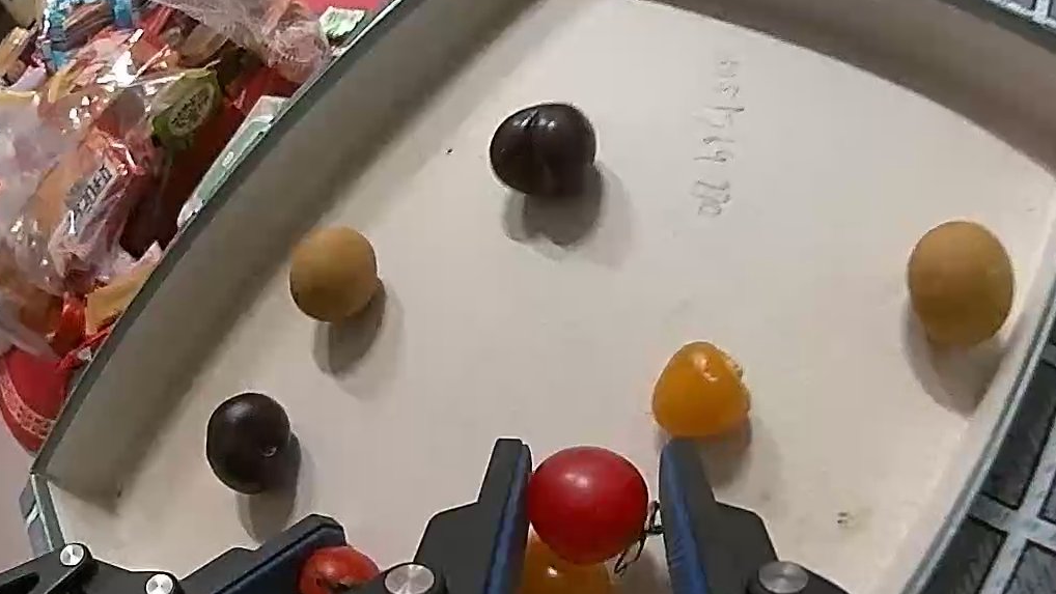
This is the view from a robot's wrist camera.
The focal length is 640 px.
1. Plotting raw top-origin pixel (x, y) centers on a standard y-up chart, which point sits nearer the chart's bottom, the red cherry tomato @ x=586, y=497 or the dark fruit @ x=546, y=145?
the dark fruit
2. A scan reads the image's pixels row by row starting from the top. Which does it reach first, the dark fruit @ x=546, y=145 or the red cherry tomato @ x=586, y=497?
the dark fruit
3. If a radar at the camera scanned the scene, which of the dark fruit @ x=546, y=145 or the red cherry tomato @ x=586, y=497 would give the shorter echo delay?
the red cherry tomato
